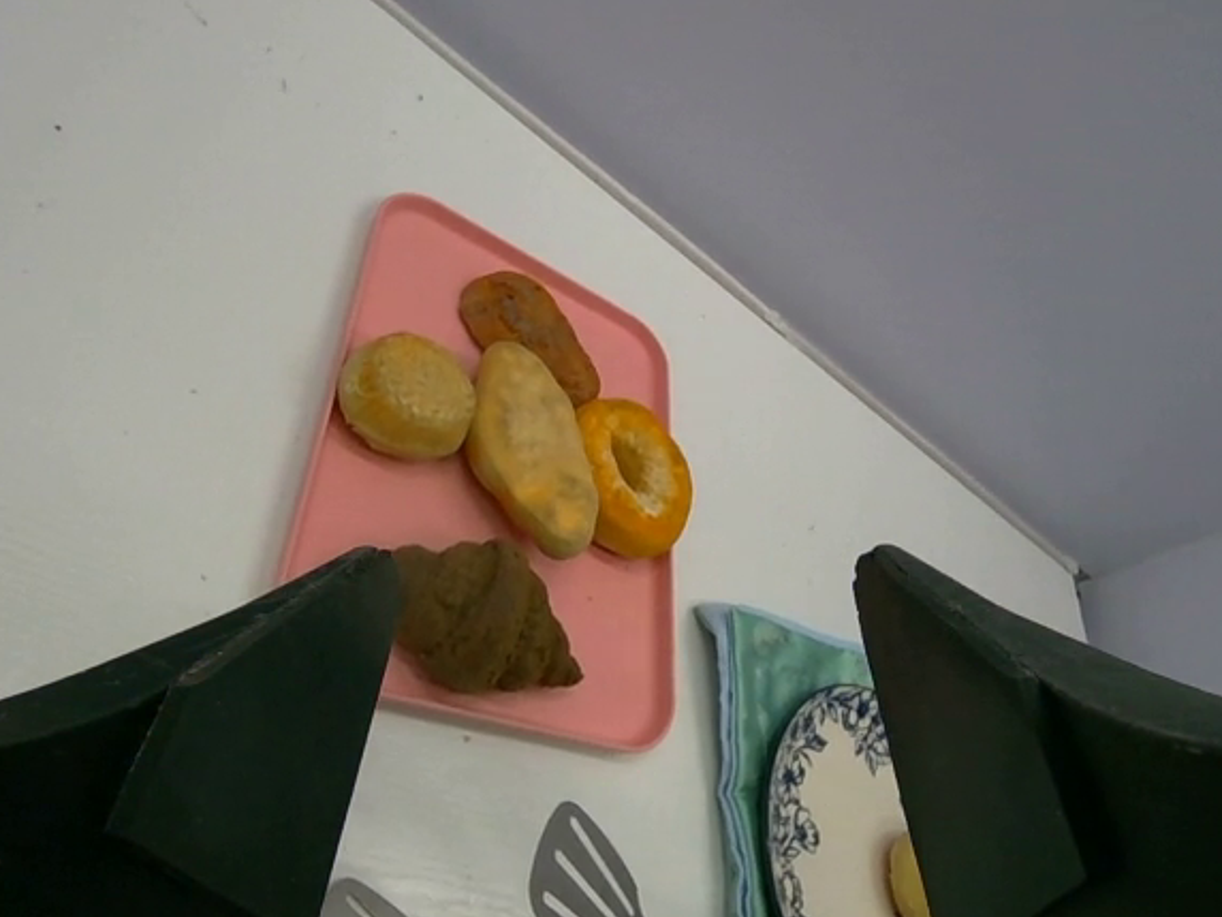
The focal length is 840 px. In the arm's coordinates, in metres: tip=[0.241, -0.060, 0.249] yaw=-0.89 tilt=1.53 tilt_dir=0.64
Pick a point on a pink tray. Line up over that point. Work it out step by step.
Pink tray: pixel (362, 494)
Going straight down, the gripper lands at: (214, 823)
Gap right in the image ≈ 0.022 m
Gap up in the image ≈ 0.151 m
Image right, in the arm's axes = (cos(yaw), sin(yaw)) = (cos(-0.89), sin(-0.89)) = (0.629, -0.777)
Image up, in the arm's axes = (-sin(yaw), cos(yaw)) = (0.777, 0.629)
Move = gap right × image right + gap up × image up = 0.022 × (0.629, -0.777) + 0.151 × (0.777, 0.629) = (0.131, 0.078) m
Goal = tip + move = (0.241, -0.060) + (0.131, 0.078) = (0.372, 0.018) m
Length of the move = √(0.131² + 0.078²) = 0.152 m
Lined up already (within 0.02 m)? 0.152 ≥ 0.02, so no
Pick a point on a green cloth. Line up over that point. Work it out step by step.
Green cloth: pixel (774, 663)
Going straight down, the gripper lands at: (214, 823)
Gap right in the image ≈ 0.291 m
Gap up in the image ≈ 0.135 m
Image right, in the arm's axes = (cos(yaw), sin(yaw)) = (cos(-0.89), sin(-0.89)) = (0.629, -0.777)
Image up, in the arm's axes = (-sin(yaw), cos(yaw)) = (0.777, 0.629)
Move = gap right × image right + gap up × image up = 0.291 × (0.629, -0.777) + 0.135 × (0.777, 0.629) = (0.288, -0.141) m
Goal = tip + move = (0.241, -0.060) + (0.288, -0.141) = (0.529, -0.201) m
Length of the move = √(0.288² + (-0.141)²) = 0.321 m
Lined up already (within 0.02 m)? 0.321 ≥ 0.02, so no
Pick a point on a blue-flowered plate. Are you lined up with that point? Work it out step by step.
Blue-flowered plate: pixel (836, 819)
Going straight down, the gripper lands at: (214, 823)
Gap right in the image ≈ 0.346 m
Gap up in the image ≈ 0.052 m
Image right, in the arm's axes = (cos(yaw), sin(yaw)) = (cos(-0.89), sin(-0.89)) = (0.629, -0.777)
Image up, in the arm's axes = (-sin(yaw), cos(yaw)) = (0.777, 0.629)
Move = gap right × image right + gap up × image up = 0.346 × (0.629, -0.777) + 0.052 × (0.777, 0.629) = (0.258, -0.236) m
Goal = tip + move = (0.241, -0.060) + (0.258, -0.236) = (0.499, -0.296) m
Length of the move = √(0.258² + (-0.236)²) = 0.350 m
Lined up (within 0.02 m)? 0.350 ≥ 0.02, so no
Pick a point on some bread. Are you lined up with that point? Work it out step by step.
Bread: pixel (404, 392)
Going straight down, the gripper lands at: (214, 823)
Gap right in the image ≈ 0.019 m
Gap up in the image ≈ 0.188 m
Image right, in the arm's axes = (cos(yaw), sin(yaw)) = (cos(-0.89), sin(-0.89)) = (0.629, -0.777)
Image up, in the arm's axes = (-sin(yaw), cos(yaw)) = (0.777, 0.629)
Move = gap right × image right + gap up × image up = 0.019 × (0.629, -0.777) + 0.188 × (0.777, 0.629) = (0.158, 0.103) m
Goal = tip + move = (0.241, -0.060) + (0.158, 0.103) = (0.399, 0.043) m
Length of the move = √(0.158² + 0.103²) = 0.189 m
Lined up (within 0.02 m)? 0.189 ≥ 0.02, so no
